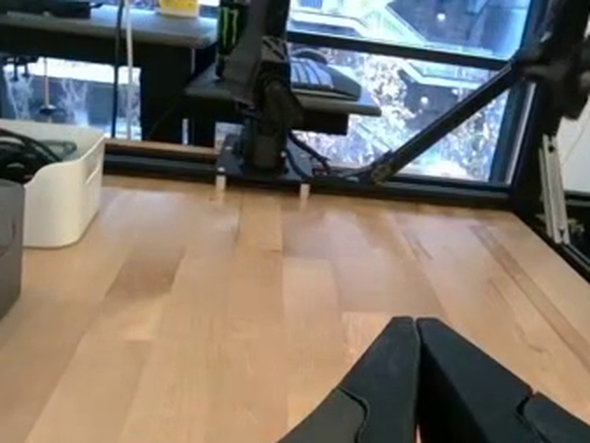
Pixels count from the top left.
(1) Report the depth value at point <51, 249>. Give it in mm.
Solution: 527
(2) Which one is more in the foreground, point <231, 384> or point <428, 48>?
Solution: point <231, 384>
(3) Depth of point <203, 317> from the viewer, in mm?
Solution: 443
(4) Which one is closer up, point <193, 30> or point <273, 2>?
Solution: point <273, 2>
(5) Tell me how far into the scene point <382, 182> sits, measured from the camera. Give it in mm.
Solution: 772
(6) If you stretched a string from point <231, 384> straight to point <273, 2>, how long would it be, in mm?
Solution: 481
